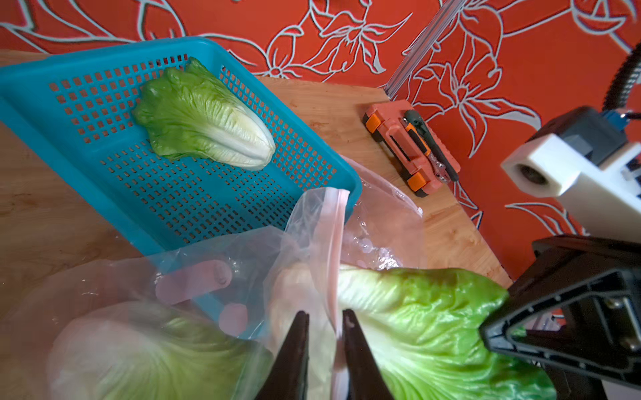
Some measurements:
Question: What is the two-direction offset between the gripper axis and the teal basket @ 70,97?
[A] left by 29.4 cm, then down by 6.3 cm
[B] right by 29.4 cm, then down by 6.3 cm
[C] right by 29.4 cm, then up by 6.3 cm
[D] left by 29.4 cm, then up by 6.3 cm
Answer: [D] left by 29.4 cm, then up by 6.3 cm

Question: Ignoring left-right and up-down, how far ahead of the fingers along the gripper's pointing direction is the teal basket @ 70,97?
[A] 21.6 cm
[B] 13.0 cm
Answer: [A] 21.6 cm

